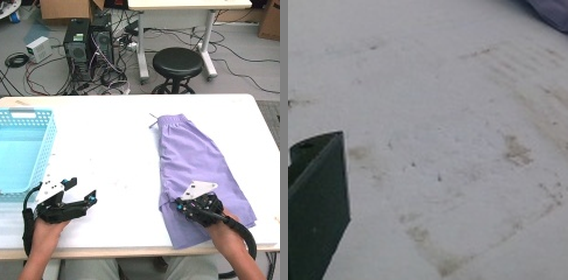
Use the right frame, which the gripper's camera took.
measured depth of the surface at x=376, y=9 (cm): 30
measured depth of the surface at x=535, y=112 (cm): 22
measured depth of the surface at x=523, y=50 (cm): 28
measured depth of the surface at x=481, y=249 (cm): 15
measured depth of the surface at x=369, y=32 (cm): 28
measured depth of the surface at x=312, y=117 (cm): 20
